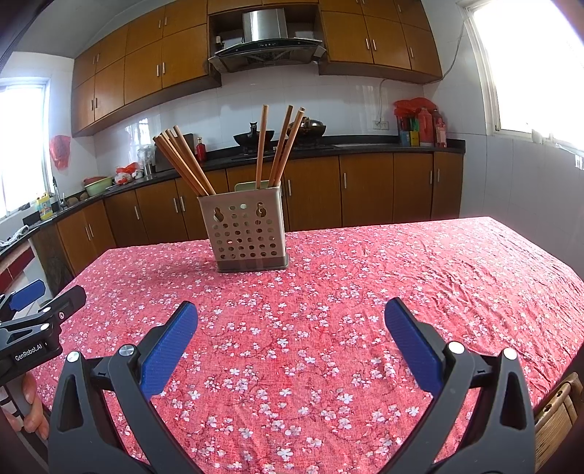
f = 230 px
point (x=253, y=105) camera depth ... 174 centimeters
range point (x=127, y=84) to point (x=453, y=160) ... 284 centimeters
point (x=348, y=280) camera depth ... 34 centimeters
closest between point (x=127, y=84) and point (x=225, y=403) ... point (x=225, y=403)
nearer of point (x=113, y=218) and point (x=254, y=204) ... point (x=254, y=204)
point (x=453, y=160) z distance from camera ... 145 centimeters
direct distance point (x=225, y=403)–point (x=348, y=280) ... 25 centimeters
